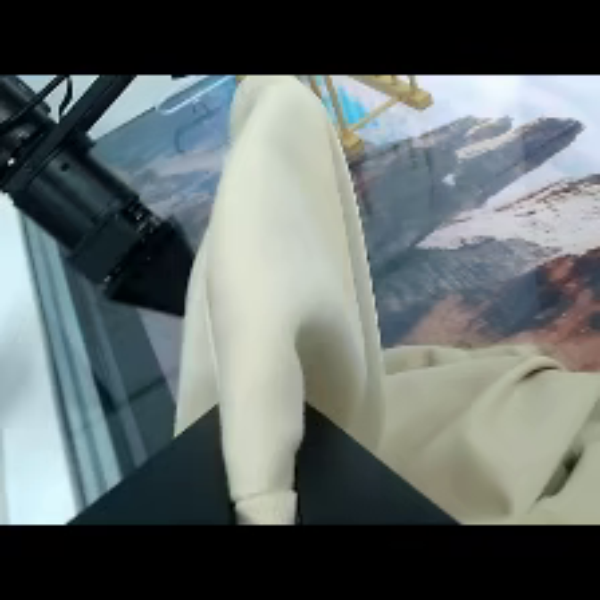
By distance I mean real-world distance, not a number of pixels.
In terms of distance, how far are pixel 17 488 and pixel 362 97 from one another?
668 mm

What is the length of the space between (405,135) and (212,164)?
0.910 feet

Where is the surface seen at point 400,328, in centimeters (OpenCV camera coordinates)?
(12.6, -0.6, 55.1)

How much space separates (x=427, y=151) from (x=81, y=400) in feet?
1.580

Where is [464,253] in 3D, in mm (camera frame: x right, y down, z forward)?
(195, -78, 586)

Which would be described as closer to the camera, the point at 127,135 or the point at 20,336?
the point at 20,336

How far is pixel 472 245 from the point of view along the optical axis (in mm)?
588

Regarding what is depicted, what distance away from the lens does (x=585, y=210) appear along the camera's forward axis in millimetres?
566

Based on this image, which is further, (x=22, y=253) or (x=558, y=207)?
(x=22, y=253)

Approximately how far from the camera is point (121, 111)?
111.6 cm

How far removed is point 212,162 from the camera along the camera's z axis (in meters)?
0.890

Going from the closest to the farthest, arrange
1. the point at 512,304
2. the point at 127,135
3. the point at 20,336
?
the point at 512,304 → the point at 20,336 → the point at 127,135

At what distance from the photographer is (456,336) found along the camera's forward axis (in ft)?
1.715

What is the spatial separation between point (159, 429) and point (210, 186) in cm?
40.5

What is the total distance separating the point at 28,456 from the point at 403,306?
0.390 m

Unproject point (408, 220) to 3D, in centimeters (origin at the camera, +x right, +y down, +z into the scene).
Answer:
(15.6, -12.0, 64.6)

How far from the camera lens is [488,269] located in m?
0.560

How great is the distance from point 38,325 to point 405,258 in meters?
0.444

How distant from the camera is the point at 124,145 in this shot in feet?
3.419

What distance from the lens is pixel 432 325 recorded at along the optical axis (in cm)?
53.9

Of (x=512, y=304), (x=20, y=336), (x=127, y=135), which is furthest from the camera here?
(x=127, y=135)

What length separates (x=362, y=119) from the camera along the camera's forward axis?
2.689ft
